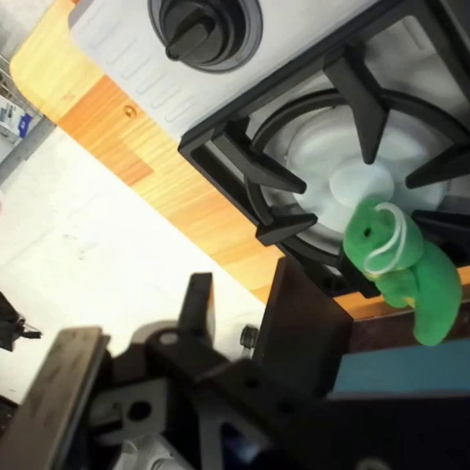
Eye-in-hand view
Prompt: Compute the real length of the green toy seen at [438, 287].
Response: ~6.7 centimeters

Prompt: Compared to 4.6 centimeters, is the green toy seen at [438, 287] wider?
Response: nope

